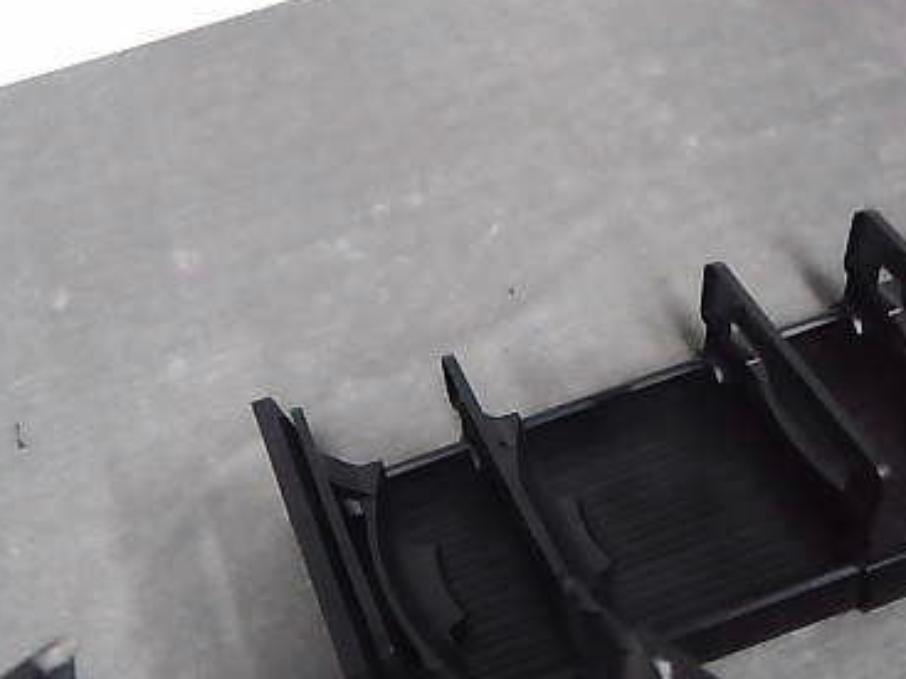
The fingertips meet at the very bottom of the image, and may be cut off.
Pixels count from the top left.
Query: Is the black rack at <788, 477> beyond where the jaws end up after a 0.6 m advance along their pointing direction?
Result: nope
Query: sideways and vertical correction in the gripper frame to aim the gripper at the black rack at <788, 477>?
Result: Shift 16.7 cm to the right and 10.6 cm down.
